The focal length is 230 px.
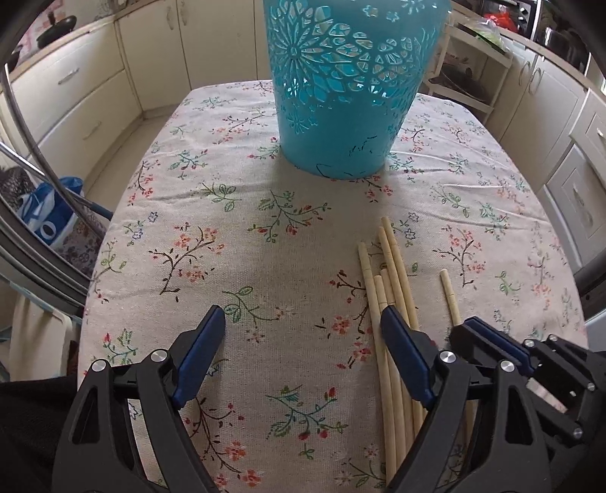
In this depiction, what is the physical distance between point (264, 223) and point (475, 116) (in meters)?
1.176

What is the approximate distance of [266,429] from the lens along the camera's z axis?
9.0cm

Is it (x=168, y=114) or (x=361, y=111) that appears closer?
(x=361, y=111)

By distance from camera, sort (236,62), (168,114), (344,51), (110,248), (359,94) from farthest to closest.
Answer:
(168,114), (236,62), (110,248), (359,94), (344,51)

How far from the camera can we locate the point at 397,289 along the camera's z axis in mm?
134

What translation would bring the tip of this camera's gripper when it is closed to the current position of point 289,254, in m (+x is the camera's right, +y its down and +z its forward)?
(-0.007, -0.030, 0.015)

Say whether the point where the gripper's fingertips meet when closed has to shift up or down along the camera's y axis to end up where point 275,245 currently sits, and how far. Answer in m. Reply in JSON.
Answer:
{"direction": "up", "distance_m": 0.036}

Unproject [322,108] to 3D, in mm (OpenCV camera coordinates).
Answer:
(14, -87, 129)

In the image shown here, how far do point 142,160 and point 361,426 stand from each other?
28.7cm

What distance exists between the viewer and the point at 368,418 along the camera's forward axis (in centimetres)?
9.5

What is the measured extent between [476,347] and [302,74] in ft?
0.615

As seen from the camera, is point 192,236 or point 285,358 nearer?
point 285,358

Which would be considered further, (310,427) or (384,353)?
(384,353)

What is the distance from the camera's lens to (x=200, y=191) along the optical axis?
0.554 feet

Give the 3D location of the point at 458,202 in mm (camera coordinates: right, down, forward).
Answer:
(147, -41, 180)

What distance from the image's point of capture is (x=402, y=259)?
146 millimetres

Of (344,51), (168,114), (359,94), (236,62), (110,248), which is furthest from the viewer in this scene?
(168,114)

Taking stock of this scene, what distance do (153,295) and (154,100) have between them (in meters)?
1.431

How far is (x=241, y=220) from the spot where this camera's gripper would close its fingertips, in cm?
7.2

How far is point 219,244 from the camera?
146mm

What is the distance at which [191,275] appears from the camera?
0.132m

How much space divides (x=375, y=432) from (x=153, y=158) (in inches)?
11.21

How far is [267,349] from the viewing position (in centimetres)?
11.4

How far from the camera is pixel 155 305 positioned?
120 mm

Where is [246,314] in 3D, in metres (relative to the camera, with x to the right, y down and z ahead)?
(-0.031, 0.038, 0.124)

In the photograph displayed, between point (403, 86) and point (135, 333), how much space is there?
225mm

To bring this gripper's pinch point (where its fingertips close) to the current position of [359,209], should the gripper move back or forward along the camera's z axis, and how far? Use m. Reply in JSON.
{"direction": "forward", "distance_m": 0.038}
